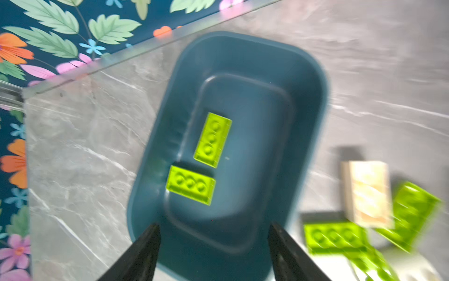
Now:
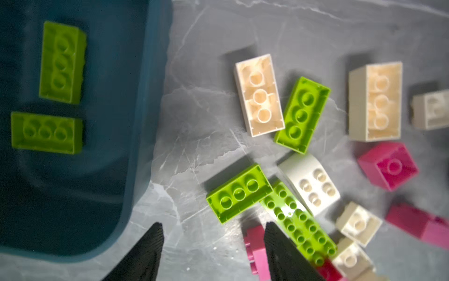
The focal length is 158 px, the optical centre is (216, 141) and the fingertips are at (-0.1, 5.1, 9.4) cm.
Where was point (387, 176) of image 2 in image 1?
out of view
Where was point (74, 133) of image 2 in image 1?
[209, 189]
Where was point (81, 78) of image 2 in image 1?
[221, 151]
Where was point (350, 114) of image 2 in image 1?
out of view
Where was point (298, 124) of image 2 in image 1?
[402, 222]
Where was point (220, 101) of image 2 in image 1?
[325, 184]
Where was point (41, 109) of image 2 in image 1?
[191, 167]
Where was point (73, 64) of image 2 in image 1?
[220, 141]
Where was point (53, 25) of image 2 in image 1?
[214, 116]
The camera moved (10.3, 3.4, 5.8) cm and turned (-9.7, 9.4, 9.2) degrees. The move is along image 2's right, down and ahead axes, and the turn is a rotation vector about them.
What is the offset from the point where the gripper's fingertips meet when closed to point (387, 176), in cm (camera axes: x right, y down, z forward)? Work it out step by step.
Match in image 1: out of view, so can't triangulate
Depth ~ 15.4 cm
Right of the camera ~ 16.8 cm
Down from the camera ~ 3.2 cm
From the fingertips = (right, down, depth) - fingertips = (16.8, 3.2, 15.4) - (-0.1, 5.1, 9.4) = (16.9, -1.9, 6.0) cm
Would the fingertips close on that exact spot? no
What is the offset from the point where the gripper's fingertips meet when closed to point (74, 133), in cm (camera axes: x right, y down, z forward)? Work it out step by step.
Match in image 1: (209, 189)
Lens distortion: small
Without the rotation = (209, 189) rotated by (9.7, -9.4, -9.2) degrees = (189, 164)
Parallax in x = 189 - 74 = 115 px
Pixels from centre = 189 - 216 = -27 px
Depth = (focal length * move right - pixels from centre * move ahead) / parallax = (158 * 10.3 - (-27) * 5.8) / 115 = (1627.4 - (-156.6)) / 115 = 1784 / 115 = 15.5 cm
Right of the camera = (x - centre x) * depth / focal length = (74 - 216) * 15.5 / 158 = -13.9 cm
Down from the camera = (y - centre y) * depth / focal length = (133 - 141) * 15.5 / 158 = -0.8 cm
From the fingertips = (right, down, depth) - fingertips = (-13.9, -0.8, 15.5) - (-0.1, 5.1, 9.4) = (-13.8, -5.9, 6.1) cm
Would the fingertips close on that exact spot? no
